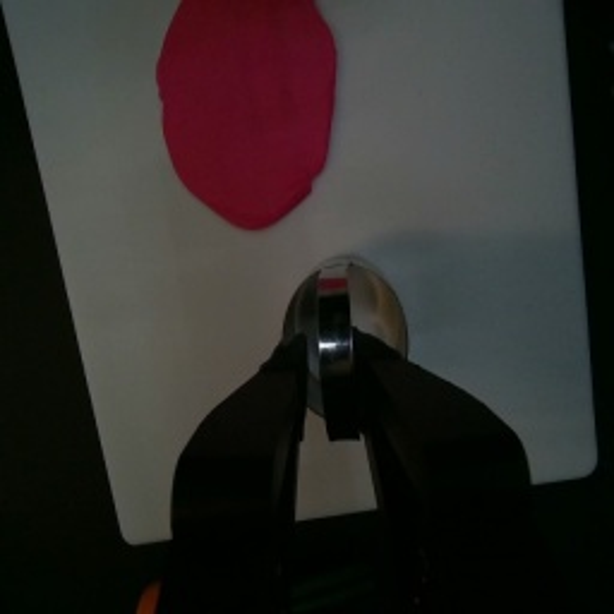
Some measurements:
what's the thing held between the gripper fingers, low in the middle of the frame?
It's a shiny, rounded metal tool that looks like a cutter.
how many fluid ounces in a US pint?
There are 16 US fluid ounces in a US pint.
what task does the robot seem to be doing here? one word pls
Cutting
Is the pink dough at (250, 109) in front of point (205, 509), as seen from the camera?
no
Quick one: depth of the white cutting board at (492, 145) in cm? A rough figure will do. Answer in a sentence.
The white cutting board at (492, 145) sits about 19 cm away.
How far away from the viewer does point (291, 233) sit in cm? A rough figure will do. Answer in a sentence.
Point (291, 233) sits about 21 cm away.
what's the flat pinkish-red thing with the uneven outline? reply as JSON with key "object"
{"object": "flattened piece of dough"}
